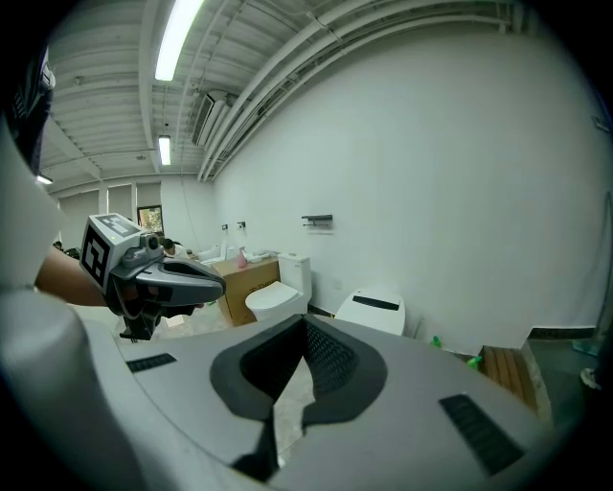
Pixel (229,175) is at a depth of 2.9 m.
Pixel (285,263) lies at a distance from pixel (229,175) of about 2.8 m.
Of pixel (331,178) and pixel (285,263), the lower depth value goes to pixel (331,178).
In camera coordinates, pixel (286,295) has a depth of 1.3 m.
